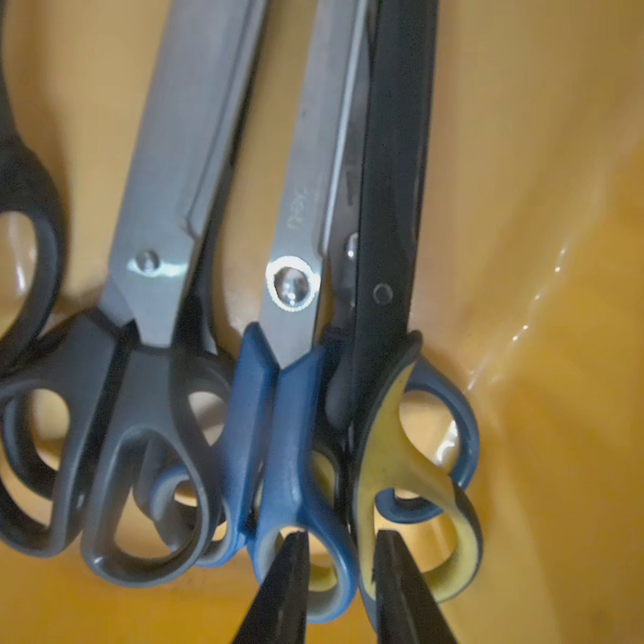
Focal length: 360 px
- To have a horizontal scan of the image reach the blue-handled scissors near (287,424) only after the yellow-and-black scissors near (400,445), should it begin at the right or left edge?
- Right.
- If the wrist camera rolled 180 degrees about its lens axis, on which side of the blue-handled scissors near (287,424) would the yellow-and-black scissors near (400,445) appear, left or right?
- Left.
